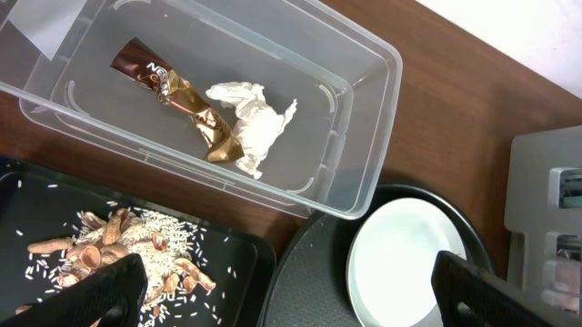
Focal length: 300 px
Prompt: What do the fingertips have to move, sideways, up/down and forward/back, to reach the brown-gold snack wrapper at (138,63) (inches)? Return JSON. Count right and down and forward as positive.
Response: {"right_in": -5.6, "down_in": -1.4, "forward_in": 8.6}

Prompt: Question for the scene: gripper goes 7.8 in ahead in its facing direction — is the tray at (39,207) still beyond it? Return JSON.
Response: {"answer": false}

Prompt: need to line the fingers up with the tray at (39,207), which way, left or right? Return JSON.
Response: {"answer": "left"}

